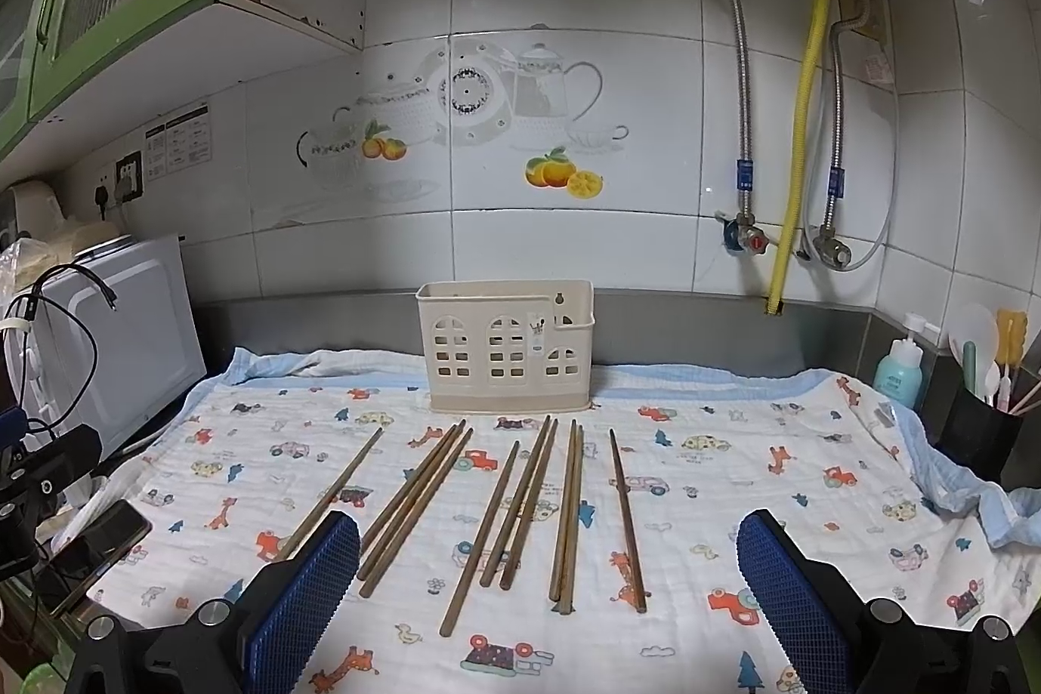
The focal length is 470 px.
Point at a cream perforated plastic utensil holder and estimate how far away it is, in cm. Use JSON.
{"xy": [505, 346], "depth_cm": 50.6}
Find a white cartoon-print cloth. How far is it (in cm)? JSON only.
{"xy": [610, 690], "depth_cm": 23.9}
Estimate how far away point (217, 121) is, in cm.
50.6
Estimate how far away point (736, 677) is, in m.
0.24
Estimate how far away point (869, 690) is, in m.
0.05
